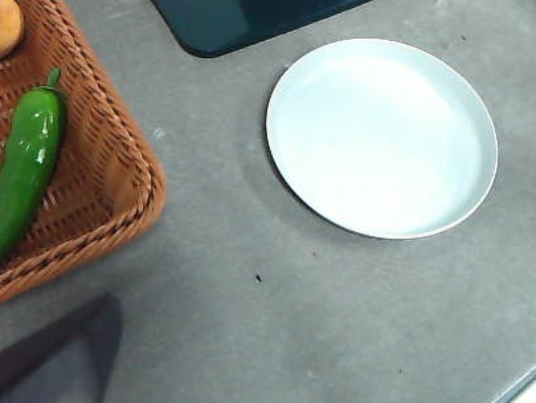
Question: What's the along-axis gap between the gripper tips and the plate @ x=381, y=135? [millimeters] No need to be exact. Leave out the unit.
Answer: 359

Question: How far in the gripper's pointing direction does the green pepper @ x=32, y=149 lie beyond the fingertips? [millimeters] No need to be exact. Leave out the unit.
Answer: 260

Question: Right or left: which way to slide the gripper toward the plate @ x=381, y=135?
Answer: right

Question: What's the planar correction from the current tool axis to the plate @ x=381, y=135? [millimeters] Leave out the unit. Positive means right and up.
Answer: (28, -79)

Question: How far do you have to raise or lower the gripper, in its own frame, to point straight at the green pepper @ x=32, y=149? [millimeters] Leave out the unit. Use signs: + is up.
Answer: -56

